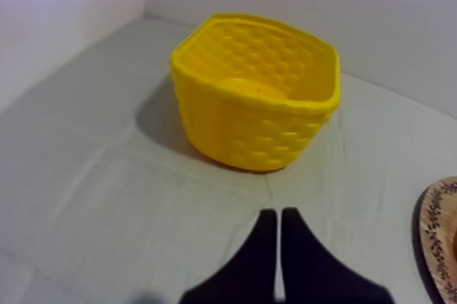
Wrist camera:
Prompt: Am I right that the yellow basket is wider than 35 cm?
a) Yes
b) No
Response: b

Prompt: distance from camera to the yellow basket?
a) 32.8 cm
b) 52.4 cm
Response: a

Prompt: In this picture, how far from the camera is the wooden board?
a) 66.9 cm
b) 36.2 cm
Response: b

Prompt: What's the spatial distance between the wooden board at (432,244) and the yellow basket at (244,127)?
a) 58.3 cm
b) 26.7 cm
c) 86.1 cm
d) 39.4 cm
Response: b

